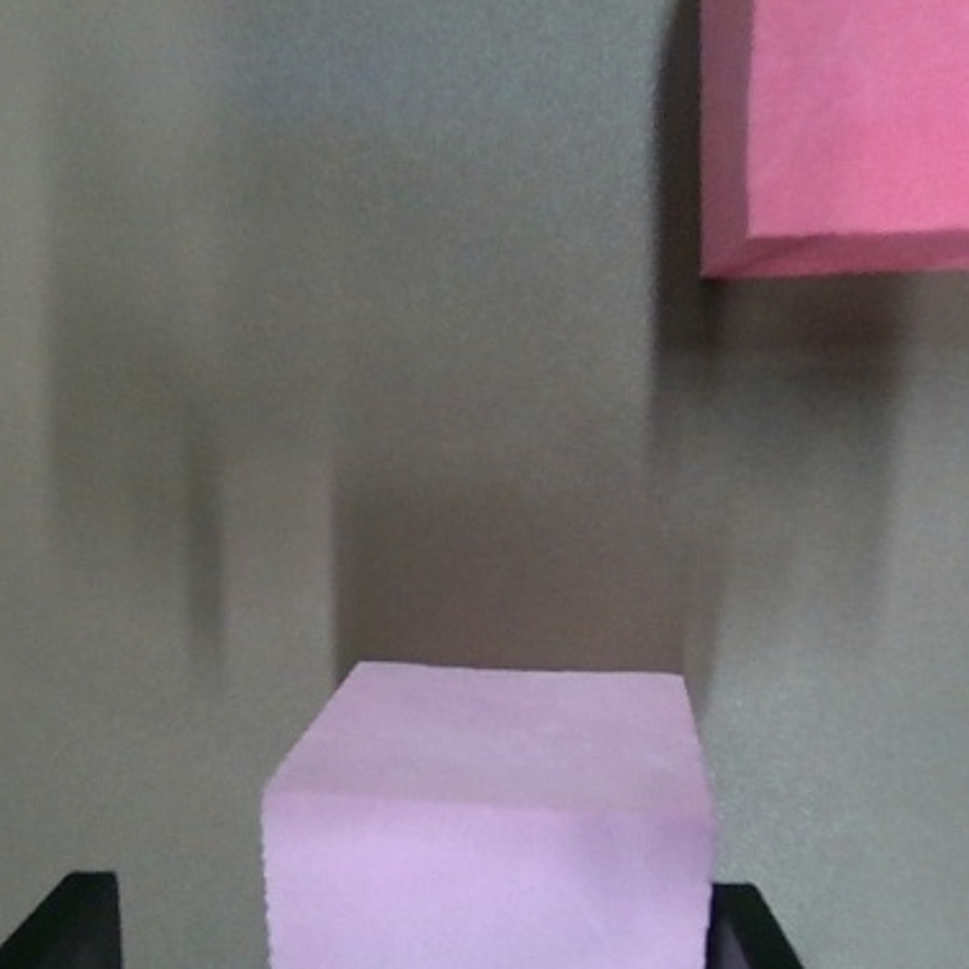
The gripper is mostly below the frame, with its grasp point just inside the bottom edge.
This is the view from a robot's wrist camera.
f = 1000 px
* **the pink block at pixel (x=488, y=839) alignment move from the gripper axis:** 1.2 cm to the right and 2.6 cm up.
